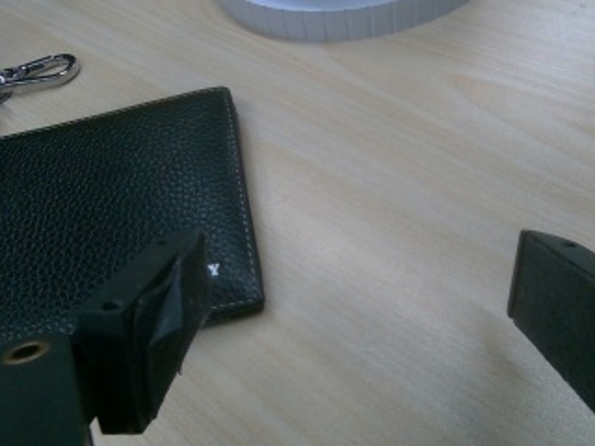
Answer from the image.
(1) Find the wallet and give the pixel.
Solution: column 86, row 214
